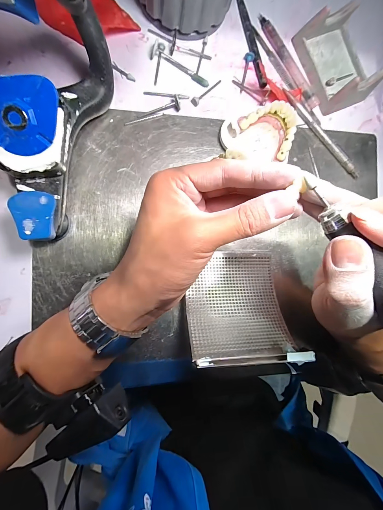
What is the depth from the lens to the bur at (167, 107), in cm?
24.7
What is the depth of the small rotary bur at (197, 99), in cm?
25.8
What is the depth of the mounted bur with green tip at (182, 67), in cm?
25.6
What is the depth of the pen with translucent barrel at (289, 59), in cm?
27.1
